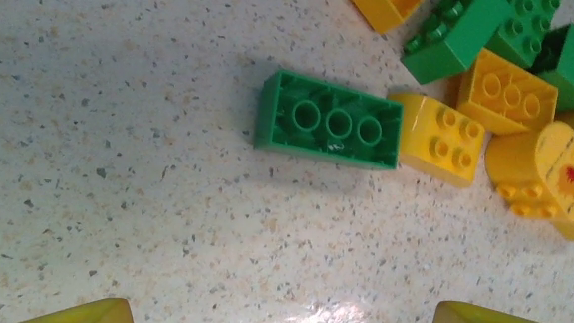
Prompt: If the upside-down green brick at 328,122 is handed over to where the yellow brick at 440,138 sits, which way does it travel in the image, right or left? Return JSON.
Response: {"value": "right"}

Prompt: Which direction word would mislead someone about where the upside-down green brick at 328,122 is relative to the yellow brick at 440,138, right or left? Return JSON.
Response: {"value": "right"}

